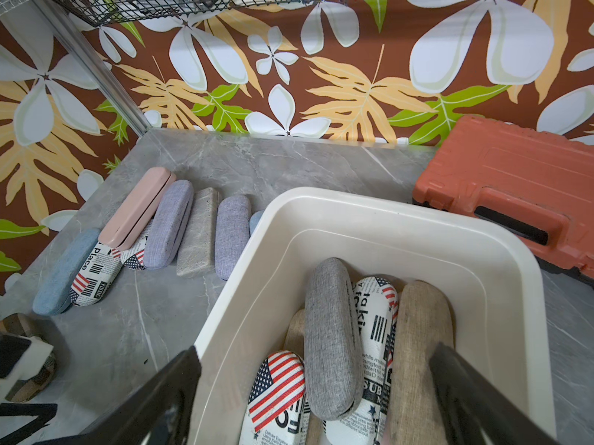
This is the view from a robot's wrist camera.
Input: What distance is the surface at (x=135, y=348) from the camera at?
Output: ~39.8 centimetres.
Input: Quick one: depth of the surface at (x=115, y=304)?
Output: ~45.0 centimetres.
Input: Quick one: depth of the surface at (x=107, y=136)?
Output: ~70.7 centimetres.
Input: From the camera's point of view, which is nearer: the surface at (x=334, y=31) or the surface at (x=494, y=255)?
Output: The surface at (x=494, y=255).
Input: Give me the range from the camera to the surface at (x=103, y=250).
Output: ~48.0 centimetres.
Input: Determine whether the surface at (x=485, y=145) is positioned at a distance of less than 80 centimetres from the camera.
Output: Yes.
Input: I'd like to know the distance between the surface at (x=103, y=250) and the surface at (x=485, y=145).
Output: ~68.4 centimetres.
